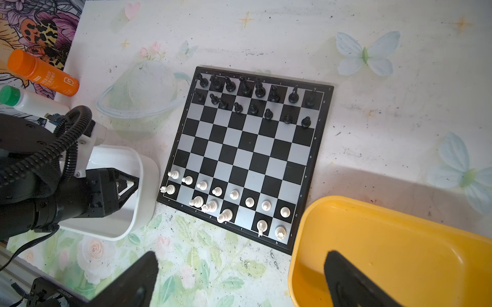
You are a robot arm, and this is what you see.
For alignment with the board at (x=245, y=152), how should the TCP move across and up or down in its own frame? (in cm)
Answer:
1.0 centimetres right, 4.6 centimetres down
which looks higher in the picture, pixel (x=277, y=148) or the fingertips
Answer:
pixel (x=277, y=148)
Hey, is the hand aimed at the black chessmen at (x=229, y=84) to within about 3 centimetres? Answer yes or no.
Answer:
no
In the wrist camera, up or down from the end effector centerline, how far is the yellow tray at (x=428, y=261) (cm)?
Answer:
15.0 centimetres down
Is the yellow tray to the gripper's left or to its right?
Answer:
right
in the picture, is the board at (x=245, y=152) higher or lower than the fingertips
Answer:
higher
